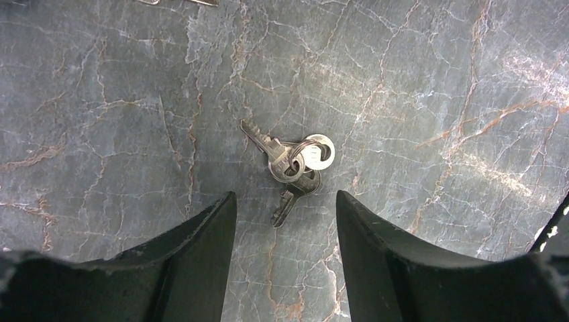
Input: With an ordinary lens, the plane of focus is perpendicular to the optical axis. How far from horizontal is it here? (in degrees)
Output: 16
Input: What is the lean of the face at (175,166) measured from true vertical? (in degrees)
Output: 90
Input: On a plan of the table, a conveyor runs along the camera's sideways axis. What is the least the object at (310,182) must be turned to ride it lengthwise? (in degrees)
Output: 43
